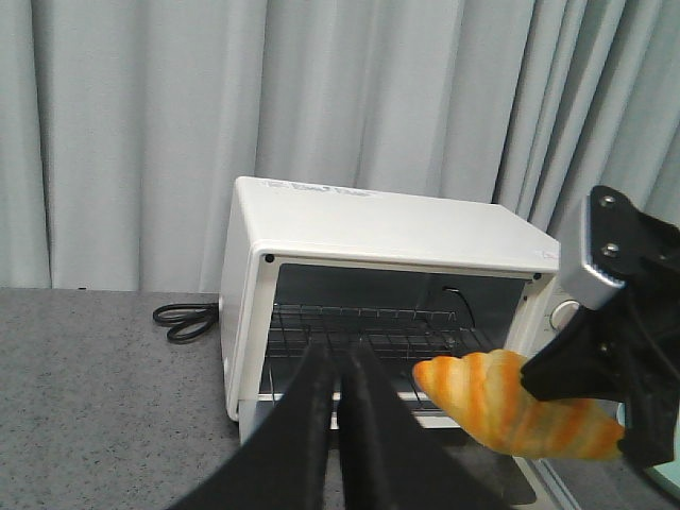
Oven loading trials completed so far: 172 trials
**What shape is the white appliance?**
Rectangular box

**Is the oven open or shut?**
The oven is open.

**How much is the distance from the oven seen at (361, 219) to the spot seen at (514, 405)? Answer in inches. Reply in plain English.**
The vector from the oven seen at (361, 219) to the spot seen at (514, 405) has a length of 9.7 inches.

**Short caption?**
Gripper with striped item by toaster oven

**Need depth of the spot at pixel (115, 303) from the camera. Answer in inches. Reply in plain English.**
The spot at pixel (115, 303) has a depth from the camera of 26.6 inches.

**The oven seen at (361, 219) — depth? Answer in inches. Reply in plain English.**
The distance between the camera and the oven seen at (361, 219) comes out to 21.1 inches.

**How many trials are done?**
So far, 172 trials are done.

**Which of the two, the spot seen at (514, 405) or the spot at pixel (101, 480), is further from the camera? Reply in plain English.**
For the spot seen at (514, 405) versus the spot at pixel (101, 480), the deeper object is the spot at pixel (101, 480).

